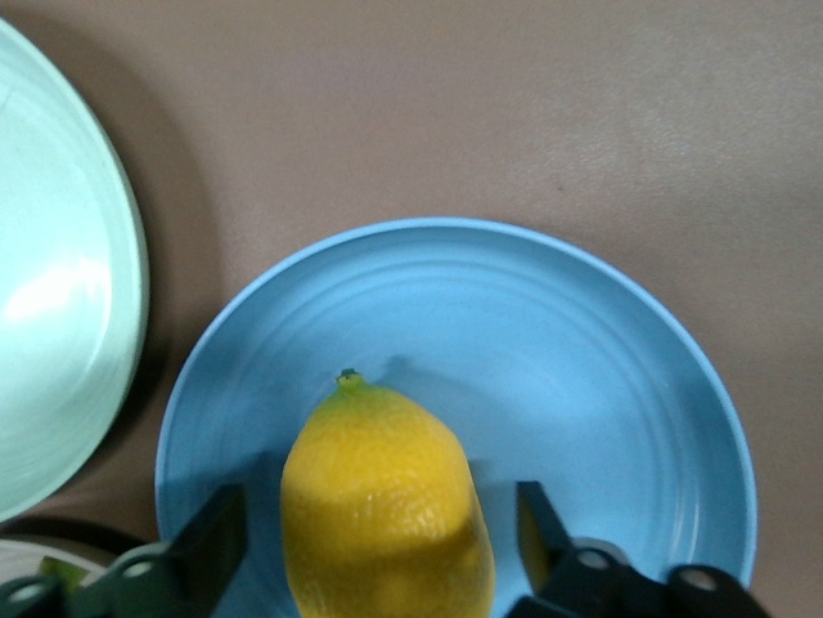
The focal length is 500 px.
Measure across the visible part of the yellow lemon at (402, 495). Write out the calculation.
Actual size ≈ 5.7 cm
Endpoints: (280, 495), (476, 495)
Apparent size = 476 - 280 = 196 px
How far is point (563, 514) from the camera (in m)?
0.17
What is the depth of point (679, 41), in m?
0.15
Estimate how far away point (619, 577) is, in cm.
10.1
